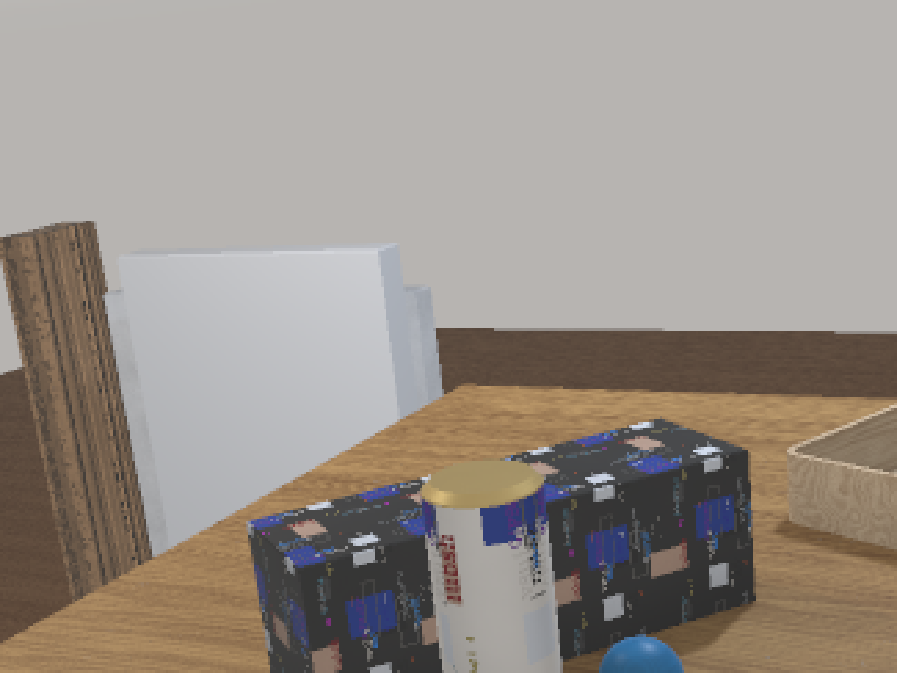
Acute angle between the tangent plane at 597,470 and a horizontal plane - 0 degrees
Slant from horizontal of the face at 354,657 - 90 degrees
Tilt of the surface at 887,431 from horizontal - 89 degrees
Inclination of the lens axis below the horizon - 12 degrees
